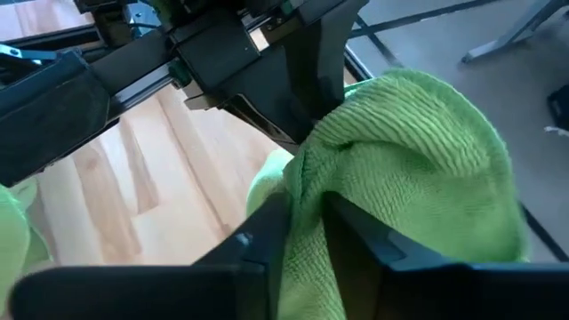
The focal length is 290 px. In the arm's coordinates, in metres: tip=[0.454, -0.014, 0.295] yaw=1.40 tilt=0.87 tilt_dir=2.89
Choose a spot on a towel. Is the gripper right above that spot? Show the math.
Towel: pixel (307, 192)
Where the gripper would land: (311, 207)
Error right in the image ≈ -0.002 m
Error up in the image ≈ 0.006 m
Image right, in the arm's axes = (cos(yaw), sin(yaw)) = (cos(1.40), sin(1.40)) = (0.170, 0.985)
Image up, in the arm's axes = (-sin(yaw), cos(yaw)) = (-0.985, 0.170)
Move = error right * image right + error up * image up = -0.002 * (0.170, 0.985) + 0.006 * (-0.985, 0.170) = (-0.006, -0.001) m
New position = tip + move = (0.454, -0.014) + (-0.006, -0.001) = (0.448, -0.015) m
Length of the move = sqrt((-0.006)^2 + (-0.001)^2) = 0.006 m
Lined up (within 0.02 m)? 0.006 < 0.02, so yes
